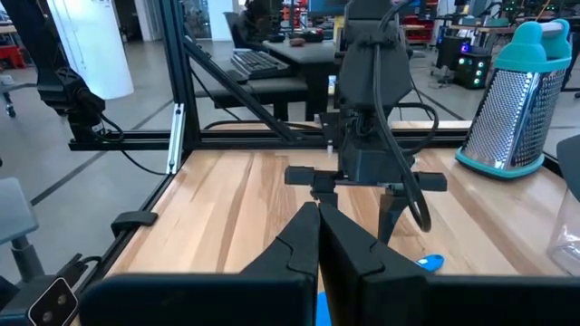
The spot at pixel <425, 31> and the spot at pixel <246, 181> differ in depth, and the closer of them is the spot at pixel <246, 181>.
The camera sees the spot at pixel <386, 62> at a depth of 10.3 inches.
The spot at pixel <531, 183> appears at a camera distance of 20.6 inches.
From the viewpoint of this photo, the spot at pixel <528, 62> is 17.8 inches away.
The camera depth at the spot at pixel <163, 151> is 26.8 inches.
The distance from the camera to the spot at pixel <462, 225> is 16.8 inches.
